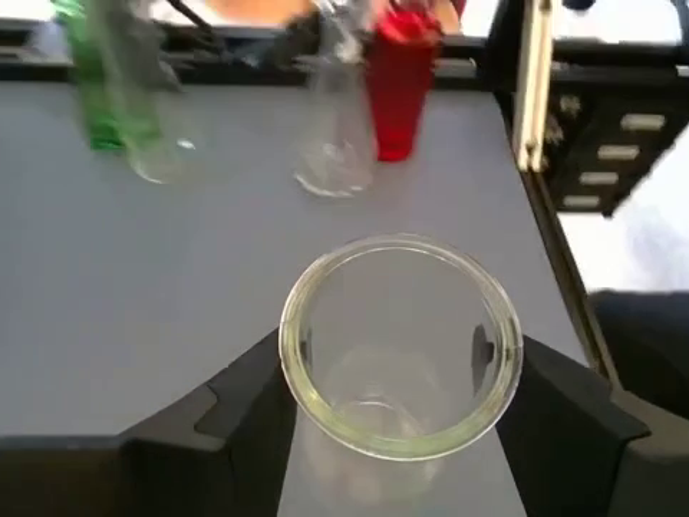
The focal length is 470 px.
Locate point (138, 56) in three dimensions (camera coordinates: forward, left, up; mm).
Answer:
(321, 142, 139)

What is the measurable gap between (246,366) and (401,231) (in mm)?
292

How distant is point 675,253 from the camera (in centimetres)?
144.2

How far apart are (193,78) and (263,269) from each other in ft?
0.73

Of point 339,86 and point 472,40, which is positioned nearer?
point 339,86

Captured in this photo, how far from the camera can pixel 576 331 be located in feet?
1.07

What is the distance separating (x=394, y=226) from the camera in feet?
1.20

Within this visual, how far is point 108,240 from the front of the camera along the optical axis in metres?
0.34

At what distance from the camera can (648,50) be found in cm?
49.5

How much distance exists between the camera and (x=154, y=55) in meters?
0.33

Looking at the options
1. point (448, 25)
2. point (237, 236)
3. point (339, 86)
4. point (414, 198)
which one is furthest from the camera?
point (448, 25)

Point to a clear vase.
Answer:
(402,345)

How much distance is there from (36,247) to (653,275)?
1568 millimetres

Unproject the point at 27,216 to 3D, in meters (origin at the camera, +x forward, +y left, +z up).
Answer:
(0.348, 0.238, 0.032)

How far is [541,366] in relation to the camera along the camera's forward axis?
0.08 meters

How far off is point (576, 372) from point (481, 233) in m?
0.30

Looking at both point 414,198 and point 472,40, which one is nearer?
point 414,198

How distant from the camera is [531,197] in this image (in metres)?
0.39
